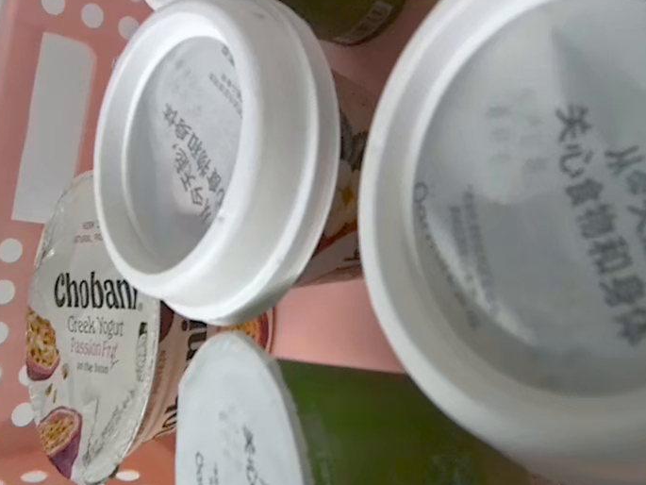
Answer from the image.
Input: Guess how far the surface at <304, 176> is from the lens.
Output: about 12.6 centimetres
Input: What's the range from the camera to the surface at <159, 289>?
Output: about 13.9 centimetres
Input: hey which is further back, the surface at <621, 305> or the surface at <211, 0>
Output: the surface at <211, 0>
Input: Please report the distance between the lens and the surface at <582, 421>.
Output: about 7.7 centimetres
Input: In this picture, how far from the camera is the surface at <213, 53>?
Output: about 14.1 centimetres
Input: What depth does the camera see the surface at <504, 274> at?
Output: about 8.6 centimetres
